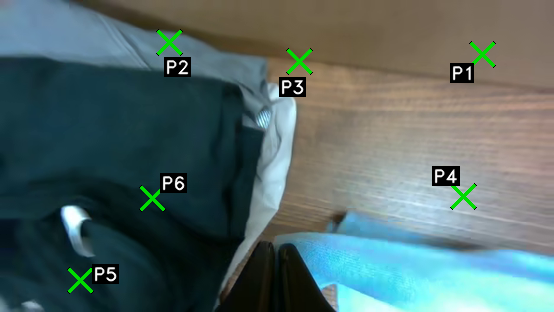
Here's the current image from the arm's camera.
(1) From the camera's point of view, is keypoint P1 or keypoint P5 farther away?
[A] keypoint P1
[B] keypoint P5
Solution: [A]
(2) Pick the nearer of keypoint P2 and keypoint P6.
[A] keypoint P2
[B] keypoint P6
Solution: [B]
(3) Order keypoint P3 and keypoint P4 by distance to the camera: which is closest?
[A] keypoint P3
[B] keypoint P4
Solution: [B]
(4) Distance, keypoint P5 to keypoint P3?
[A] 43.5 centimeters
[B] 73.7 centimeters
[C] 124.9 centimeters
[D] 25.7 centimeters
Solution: [D]
